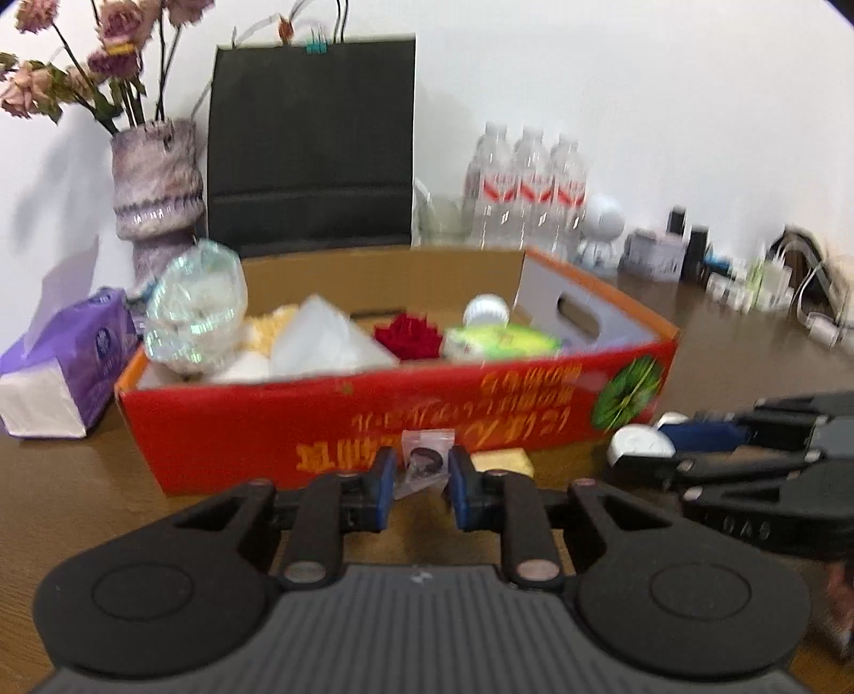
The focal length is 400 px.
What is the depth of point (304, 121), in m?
0.398
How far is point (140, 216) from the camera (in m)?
0.381
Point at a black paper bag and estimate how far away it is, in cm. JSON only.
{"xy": [309, 138], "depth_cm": 40.8}
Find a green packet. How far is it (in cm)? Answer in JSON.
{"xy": [511, 340], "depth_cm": 25.5}
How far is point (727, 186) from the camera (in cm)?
66.7
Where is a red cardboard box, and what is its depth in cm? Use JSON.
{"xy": [203, 437], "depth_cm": 17.0}
